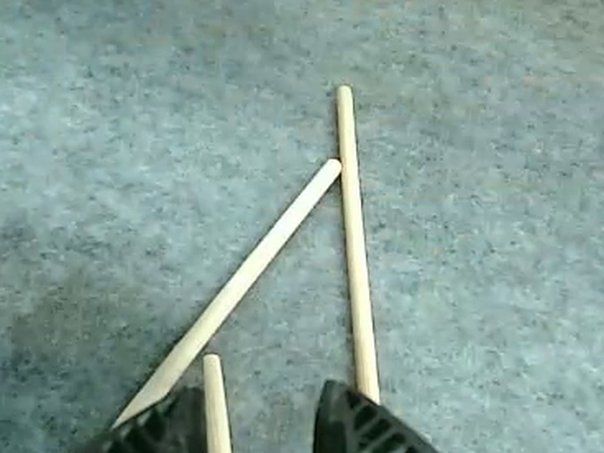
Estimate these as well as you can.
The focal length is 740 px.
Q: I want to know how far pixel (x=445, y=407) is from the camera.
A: about 21.1 cm
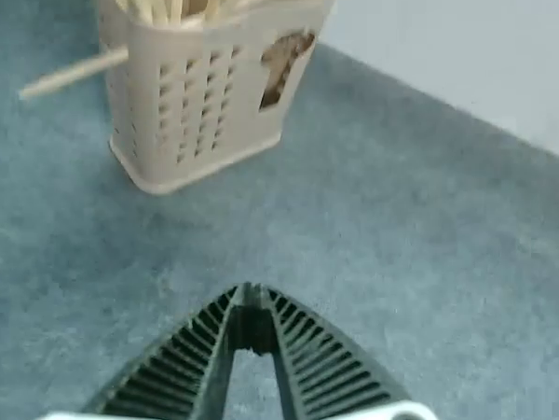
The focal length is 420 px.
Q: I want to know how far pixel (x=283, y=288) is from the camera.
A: about 32.9 cm
